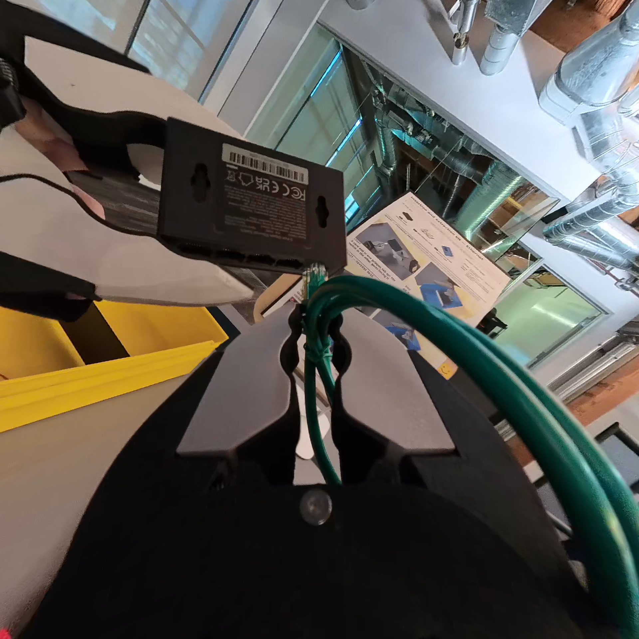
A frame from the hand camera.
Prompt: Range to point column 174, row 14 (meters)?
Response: 2.18

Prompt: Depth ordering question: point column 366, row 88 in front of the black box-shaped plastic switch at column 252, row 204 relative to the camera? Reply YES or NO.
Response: NO

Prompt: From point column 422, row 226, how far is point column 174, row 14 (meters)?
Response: 3.13

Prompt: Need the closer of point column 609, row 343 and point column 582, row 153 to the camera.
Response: point column 582, row 153

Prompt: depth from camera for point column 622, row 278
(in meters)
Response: 3.09

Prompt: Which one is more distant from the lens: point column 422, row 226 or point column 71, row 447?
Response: point column 422, row 226

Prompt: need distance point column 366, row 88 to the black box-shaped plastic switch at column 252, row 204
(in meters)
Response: 5.42

